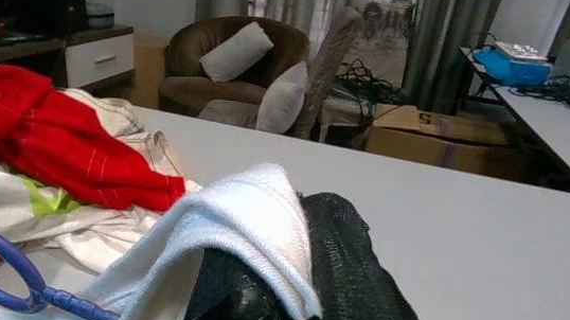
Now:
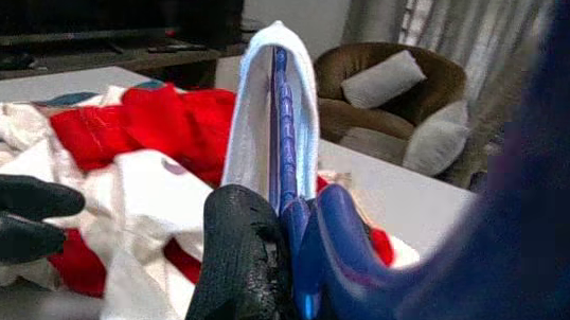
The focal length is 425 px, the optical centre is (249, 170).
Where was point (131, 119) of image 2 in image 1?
out of view
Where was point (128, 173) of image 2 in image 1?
out of view
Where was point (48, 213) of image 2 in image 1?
out of view
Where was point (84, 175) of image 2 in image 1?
out of view
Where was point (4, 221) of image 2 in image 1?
out of view
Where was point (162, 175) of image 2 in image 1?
out of view
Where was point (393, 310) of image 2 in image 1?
on the gripper
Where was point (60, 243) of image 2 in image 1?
out of view
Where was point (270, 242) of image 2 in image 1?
on the gripper
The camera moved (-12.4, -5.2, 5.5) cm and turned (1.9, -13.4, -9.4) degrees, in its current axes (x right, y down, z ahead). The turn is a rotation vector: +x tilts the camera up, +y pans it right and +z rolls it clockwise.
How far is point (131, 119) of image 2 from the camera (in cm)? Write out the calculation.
Same point in image 1: out of view, so can't triangulate
Depth by eye ~ 46.4 cm
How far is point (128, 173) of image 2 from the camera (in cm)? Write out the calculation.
Same point in image 1: out of view, so can't triangulate
Depth by eye ~ 36.5 cm
